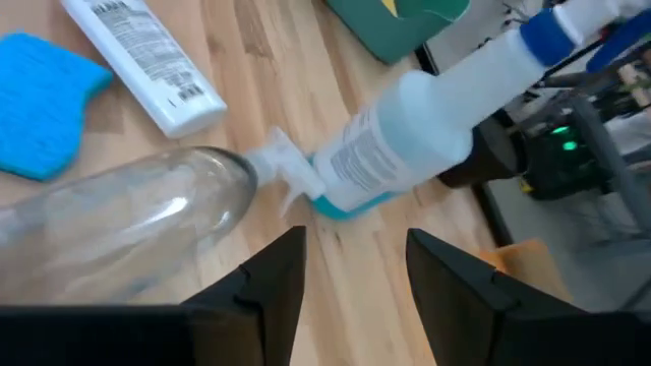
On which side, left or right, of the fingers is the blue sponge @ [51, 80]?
Left.
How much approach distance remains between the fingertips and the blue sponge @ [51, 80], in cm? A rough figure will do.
~16cm.
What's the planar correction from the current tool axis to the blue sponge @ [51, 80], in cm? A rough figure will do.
Left 22cm and up 4cm.
